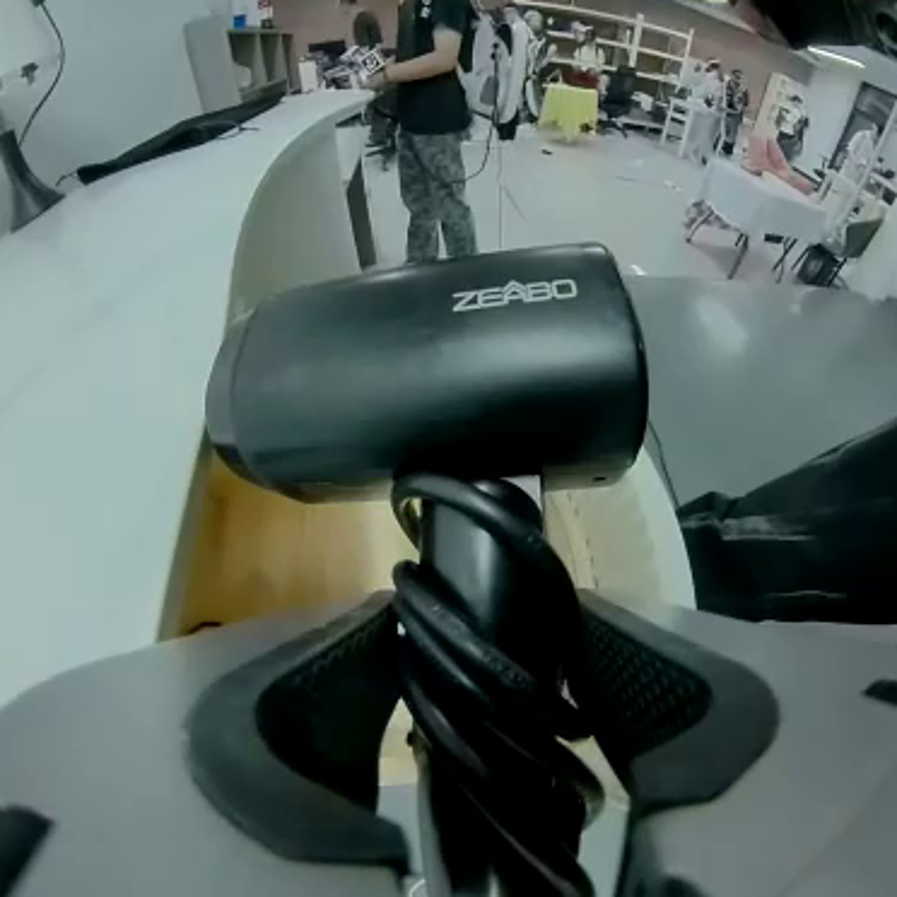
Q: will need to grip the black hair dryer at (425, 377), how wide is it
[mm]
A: Approx. 62 millimetres
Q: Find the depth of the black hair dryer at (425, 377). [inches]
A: Approx. 3.8 inches
